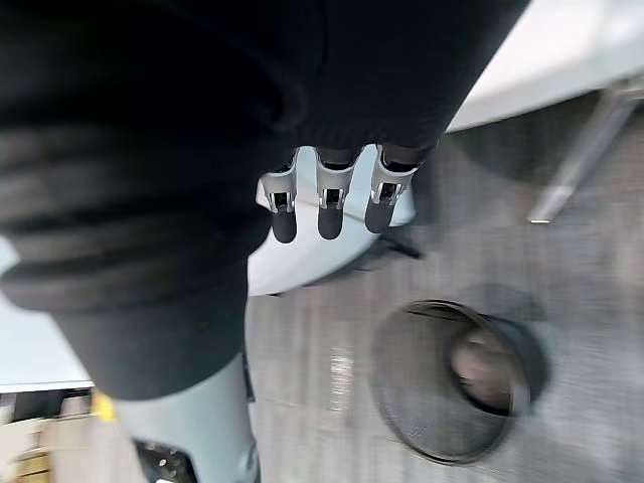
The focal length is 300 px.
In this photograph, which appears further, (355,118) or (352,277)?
(352,277)

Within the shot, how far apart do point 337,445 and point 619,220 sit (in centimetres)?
79.8

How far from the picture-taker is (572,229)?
515 mm

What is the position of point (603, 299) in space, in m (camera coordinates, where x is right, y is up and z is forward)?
(0.455, -0.073, 0.473)

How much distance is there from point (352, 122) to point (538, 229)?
0.63 m

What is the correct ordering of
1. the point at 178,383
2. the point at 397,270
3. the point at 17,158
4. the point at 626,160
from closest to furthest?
the point at 17,158 → the point at 178,383 → the point at 626,160 → the point at 397,270

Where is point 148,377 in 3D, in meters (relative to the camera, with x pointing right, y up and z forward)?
(-0.033, -0.025, 0.060)

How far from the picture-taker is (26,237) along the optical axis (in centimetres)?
4.6

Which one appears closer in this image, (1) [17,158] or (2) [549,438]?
(1) [17,158]

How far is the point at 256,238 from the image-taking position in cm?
6.3

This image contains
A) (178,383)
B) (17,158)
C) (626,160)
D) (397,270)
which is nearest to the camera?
(17,158)

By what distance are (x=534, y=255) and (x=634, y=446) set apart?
0.31 m

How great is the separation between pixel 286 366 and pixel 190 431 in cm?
103.8

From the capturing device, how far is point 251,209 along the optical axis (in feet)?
0.20

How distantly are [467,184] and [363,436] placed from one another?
65.9 centimetres

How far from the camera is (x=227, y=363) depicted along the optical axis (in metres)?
0.07

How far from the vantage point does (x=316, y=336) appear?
3.131 feet

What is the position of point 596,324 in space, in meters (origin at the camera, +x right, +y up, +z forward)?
(0.446, -0.112, 0.475)

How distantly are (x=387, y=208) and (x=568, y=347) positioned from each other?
0.54 m

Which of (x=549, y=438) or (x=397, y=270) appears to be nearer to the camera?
(x=549, y=438)

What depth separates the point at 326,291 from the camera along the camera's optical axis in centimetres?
95.4

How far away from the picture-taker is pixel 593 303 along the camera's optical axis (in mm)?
482

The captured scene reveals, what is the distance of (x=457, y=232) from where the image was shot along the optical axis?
2.168 ft
